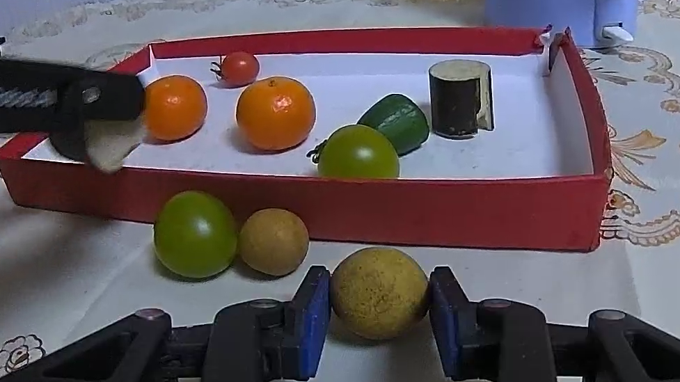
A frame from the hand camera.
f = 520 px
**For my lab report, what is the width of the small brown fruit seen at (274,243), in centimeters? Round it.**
about 3 cm

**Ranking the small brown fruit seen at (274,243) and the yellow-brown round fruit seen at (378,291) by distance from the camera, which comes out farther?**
the small brown fruit

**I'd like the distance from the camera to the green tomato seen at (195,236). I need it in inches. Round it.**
about 7 in

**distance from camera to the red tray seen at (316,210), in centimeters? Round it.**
about 20 cm

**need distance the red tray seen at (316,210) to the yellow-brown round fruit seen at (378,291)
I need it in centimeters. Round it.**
about 7 cm

